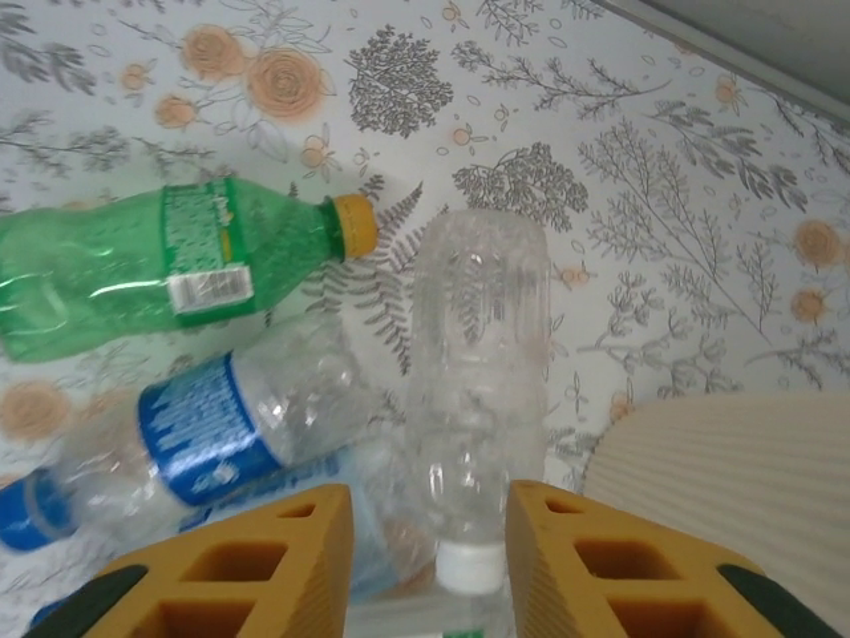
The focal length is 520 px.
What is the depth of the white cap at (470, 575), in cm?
22.3
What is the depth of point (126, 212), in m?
0.21
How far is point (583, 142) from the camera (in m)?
0.30
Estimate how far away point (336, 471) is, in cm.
21.2
